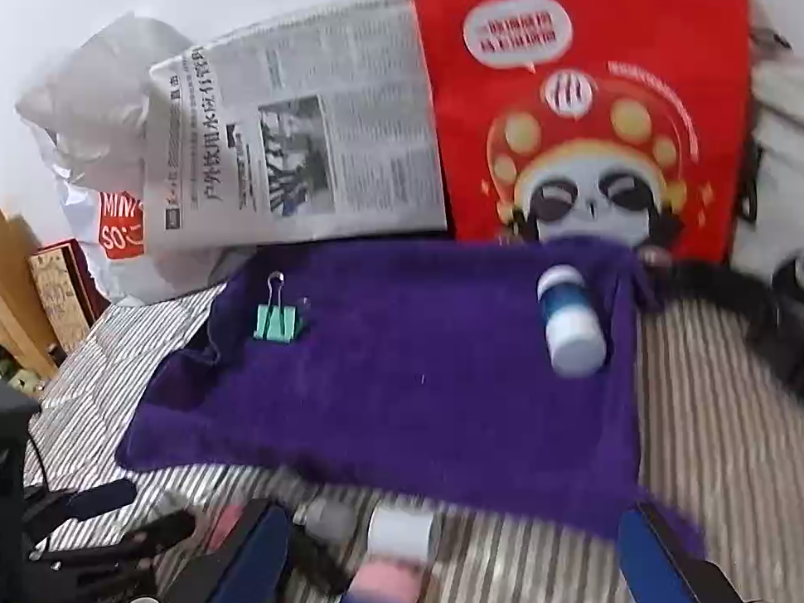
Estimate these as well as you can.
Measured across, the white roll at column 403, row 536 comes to 1.4 inches.
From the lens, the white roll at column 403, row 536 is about 9.6 inches away.
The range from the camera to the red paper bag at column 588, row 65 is 11.5 inches.
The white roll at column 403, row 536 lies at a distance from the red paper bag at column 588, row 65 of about 12.5 inches.
